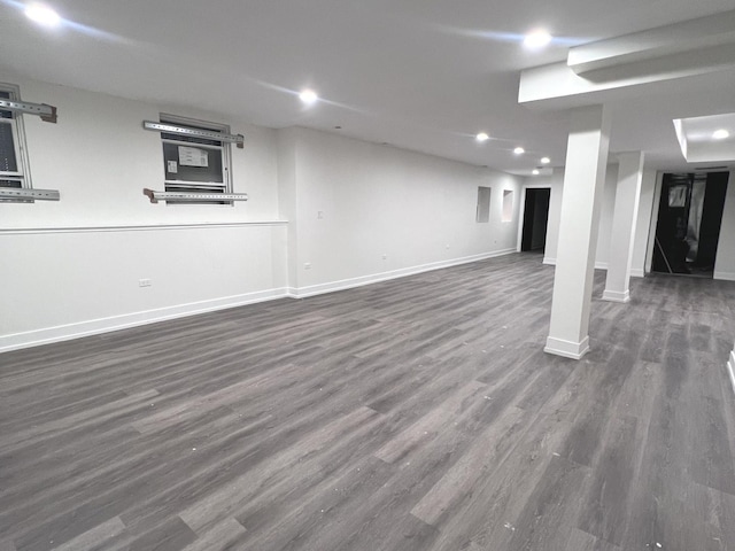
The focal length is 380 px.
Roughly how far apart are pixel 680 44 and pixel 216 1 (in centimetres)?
288

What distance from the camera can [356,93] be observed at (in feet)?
12.7

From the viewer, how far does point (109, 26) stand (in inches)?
99.8

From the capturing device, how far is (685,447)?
7.49 ft

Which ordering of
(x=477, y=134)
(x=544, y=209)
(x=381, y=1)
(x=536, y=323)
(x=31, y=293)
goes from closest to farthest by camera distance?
(x=381, y=1) → (x=31, y=293) → (x=536, y=323) → (x=477, y=134) → (x=544, y=209)

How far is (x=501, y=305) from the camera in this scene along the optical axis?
18.4 ft

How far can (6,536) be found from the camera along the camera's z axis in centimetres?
160

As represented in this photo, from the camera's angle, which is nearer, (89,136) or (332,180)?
(89,136)

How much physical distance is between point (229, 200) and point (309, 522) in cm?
454

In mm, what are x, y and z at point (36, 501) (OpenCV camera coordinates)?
(-1568, 1068, 1795)

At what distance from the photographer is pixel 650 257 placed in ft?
29.5

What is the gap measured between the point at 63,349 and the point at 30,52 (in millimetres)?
2575

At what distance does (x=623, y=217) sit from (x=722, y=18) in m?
4.31

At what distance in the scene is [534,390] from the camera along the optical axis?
297 centimetres

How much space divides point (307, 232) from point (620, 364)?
4.28 m

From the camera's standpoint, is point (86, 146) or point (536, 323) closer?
point (86, 146)

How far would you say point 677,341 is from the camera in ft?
13.7

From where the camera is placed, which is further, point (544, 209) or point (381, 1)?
point (544, 209)

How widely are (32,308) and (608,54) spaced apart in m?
5.38

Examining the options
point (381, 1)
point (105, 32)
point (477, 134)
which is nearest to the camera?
point (381, 1)

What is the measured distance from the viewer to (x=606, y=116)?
11.1ft

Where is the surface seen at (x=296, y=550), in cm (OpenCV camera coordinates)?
(-29, 111, 153)

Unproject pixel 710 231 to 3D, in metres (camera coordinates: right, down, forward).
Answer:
(7.71, -0.99, 8.53)
